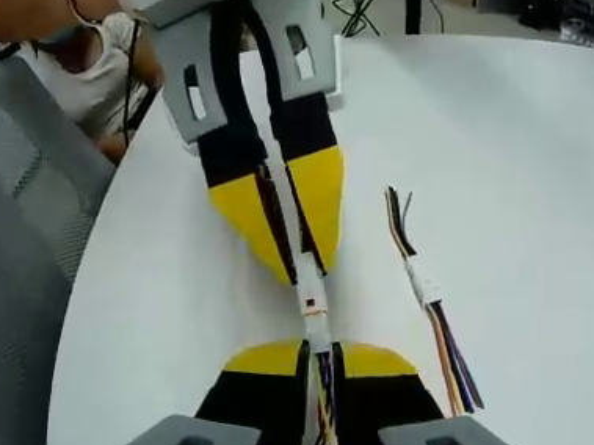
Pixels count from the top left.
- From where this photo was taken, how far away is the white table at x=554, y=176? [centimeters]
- Maybe 22.4 centimeters.
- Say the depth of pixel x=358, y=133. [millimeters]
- Roughly 295 millimeters.
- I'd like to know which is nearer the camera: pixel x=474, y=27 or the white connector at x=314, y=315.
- Should be the white connector at x=314, y=315.
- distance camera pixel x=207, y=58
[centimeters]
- It's 12.7 centimeters away.
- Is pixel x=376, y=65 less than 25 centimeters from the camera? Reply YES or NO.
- NO.
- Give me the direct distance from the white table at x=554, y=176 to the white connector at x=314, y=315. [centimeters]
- Close to 25.0 centimeters.
